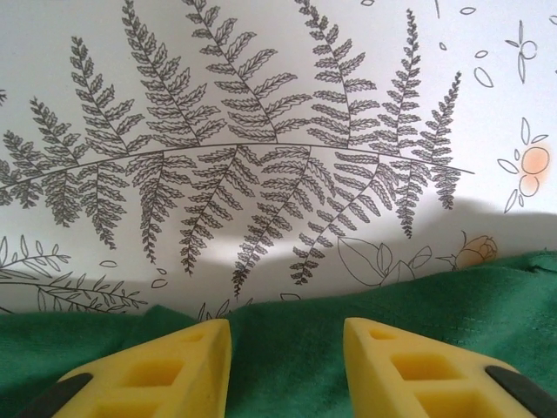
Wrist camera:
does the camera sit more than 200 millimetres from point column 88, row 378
No

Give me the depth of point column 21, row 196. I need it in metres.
In this image, the depth of point column 21, row 196 is roughly 0.099 metres.

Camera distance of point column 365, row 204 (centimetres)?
Relative to the camera, point column 365, row 204 sits at a depth of 12.2 centimetres.

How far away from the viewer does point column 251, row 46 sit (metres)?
Point column 251, row 46 has a depth from the camera of 0.104 metres.

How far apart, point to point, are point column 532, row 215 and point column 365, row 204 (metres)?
Going straight from point column 532, row 215 to point column 365, row 204 covers 0.075 metres.

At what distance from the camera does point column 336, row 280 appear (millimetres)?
The range from the camera to point column 336, row 280 is 125 millimetres.

